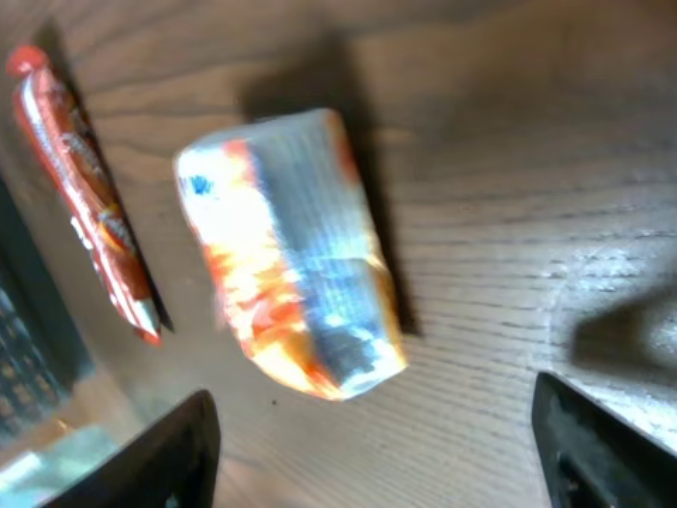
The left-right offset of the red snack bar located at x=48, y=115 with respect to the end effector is 0.16 meters left.
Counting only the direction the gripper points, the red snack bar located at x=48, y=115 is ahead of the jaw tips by 0.16 meters.
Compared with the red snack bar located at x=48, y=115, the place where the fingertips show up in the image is lower.
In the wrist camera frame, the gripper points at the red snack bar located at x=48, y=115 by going up.
